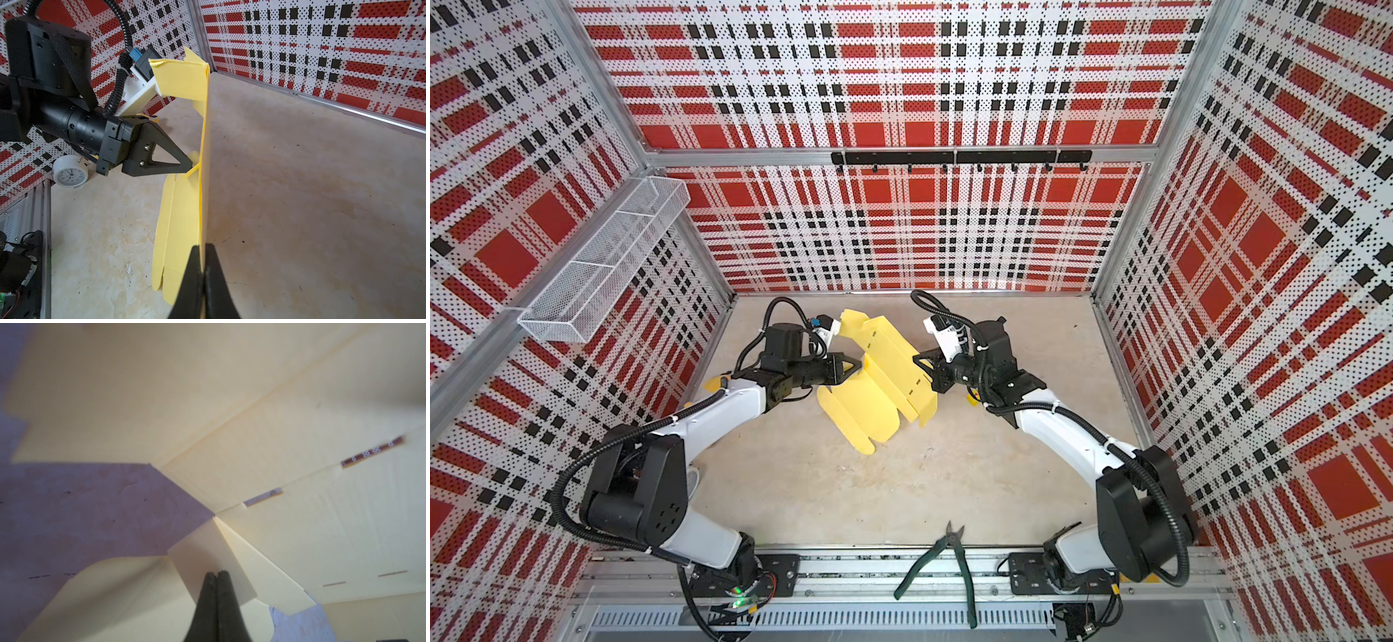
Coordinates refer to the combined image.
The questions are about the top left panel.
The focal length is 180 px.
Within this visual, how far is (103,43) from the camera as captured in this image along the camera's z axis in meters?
0.519

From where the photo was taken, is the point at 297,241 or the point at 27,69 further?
the point at 297,241

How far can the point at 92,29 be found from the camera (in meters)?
0.487

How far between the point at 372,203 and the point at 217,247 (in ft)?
0.843

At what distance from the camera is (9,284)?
0.322m

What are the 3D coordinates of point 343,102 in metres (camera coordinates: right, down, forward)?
(0.329, -0.137, 0.480)

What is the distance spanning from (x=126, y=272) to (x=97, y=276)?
2.58 inches

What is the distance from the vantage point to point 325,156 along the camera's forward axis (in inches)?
14.76

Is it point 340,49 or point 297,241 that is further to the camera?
point 340,49

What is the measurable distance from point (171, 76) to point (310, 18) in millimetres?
453

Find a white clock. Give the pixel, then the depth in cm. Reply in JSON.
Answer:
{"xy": [70, 175], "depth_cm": 48.7}

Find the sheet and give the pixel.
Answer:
[181,220]

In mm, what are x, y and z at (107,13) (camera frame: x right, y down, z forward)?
(-309, -400, 493)

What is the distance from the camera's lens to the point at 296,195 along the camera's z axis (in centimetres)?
34.1

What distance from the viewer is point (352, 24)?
1.223 feet

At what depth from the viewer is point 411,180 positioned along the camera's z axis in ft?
1.022

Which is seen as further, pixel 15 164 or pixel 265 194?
pixel 15 164

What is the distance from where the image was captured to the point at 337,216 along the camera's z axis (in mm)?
306

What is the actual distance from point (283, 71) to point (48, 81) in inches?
22.40
